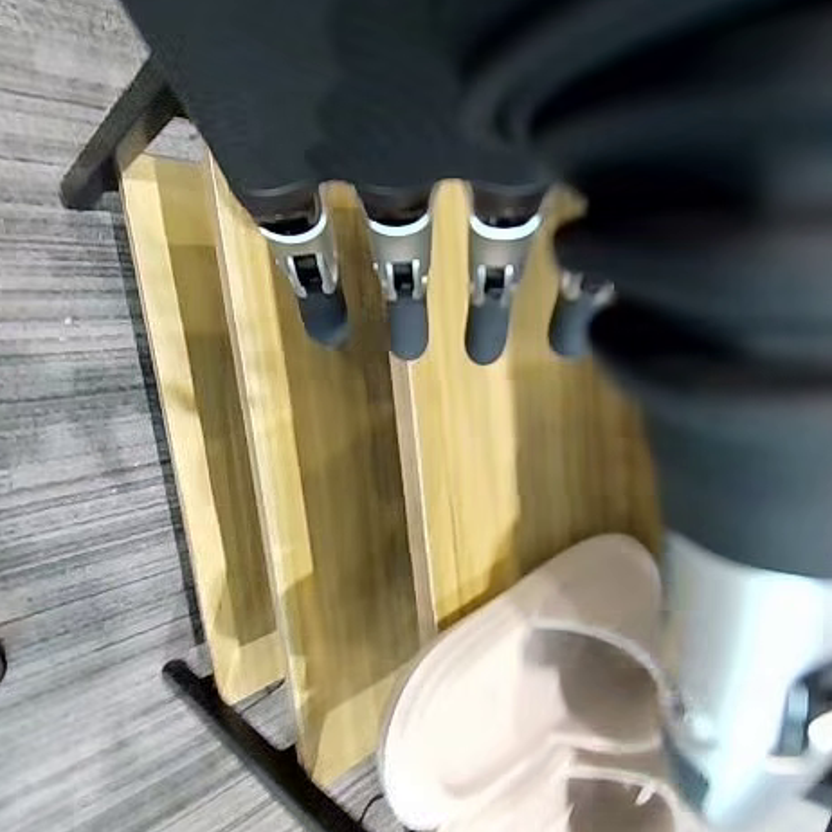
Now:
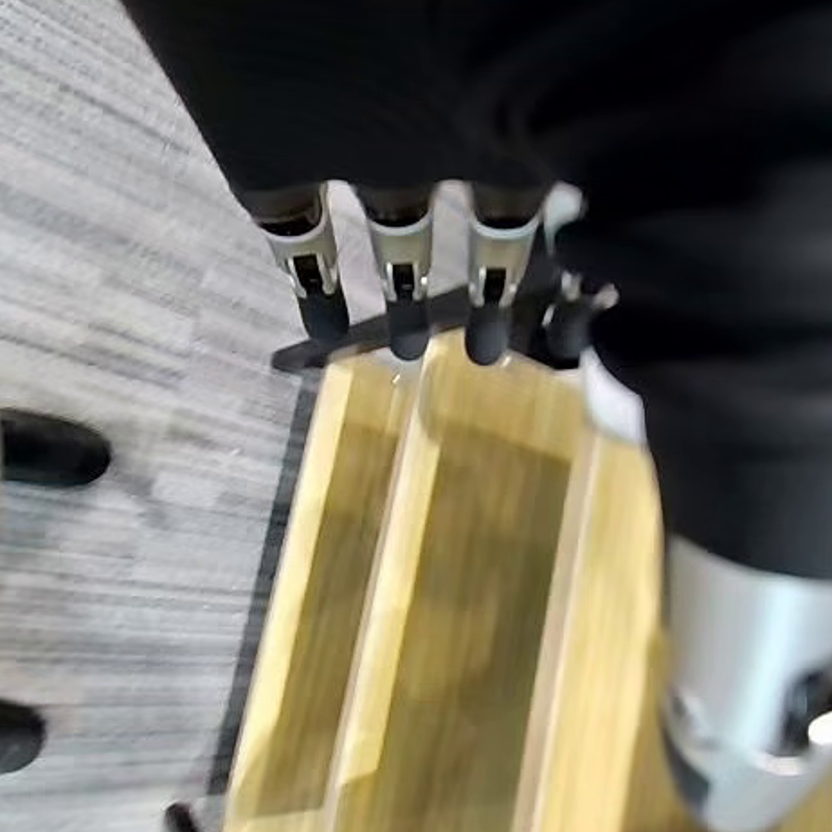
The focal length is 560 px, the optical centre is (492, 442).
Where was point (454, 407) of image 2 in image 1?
hidden
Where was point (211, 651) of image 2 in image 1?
[141, 527]
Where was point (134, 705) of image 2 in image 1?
[84, 598]
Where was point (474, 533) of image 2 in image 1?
hidden
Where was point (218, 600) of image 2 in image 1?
[125, 480]
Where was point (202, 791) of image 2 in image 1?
[191, 643]
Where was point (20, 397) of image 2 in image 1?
out of view
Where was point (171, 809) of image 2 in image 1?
[167, 667]
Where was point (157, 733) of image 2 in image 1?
[123, 615]
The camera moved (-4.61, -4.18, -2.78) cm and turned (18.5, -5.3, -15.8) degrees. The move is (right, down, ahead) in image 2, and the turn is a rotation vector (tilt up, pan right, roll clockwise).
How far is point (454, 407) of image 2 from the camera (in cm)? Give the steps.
In image 1: hidden, so can't triangulate
Depth ≈ 44.2 cm
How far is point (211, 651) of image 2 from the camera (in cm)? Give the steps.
In image 1: (141, 527)
Lens distortion: small
Without the rotation = (141, 527) rotated by (-18.5, 5.3, 15.8) degrees = (151, 616)
Parallax in x = 151 - 211 = -60 px
Pixels from centre = 151 - 492 = -341 px
Depth = (focal length · move right - pixels from centre · move ahead) / parallax = (560 · (-4.61) - (-341) · (-2.78)) / (-60) = (-2581.6 - 947.98) / (-60) = -3529.58 / (-60) = 58.8 cm
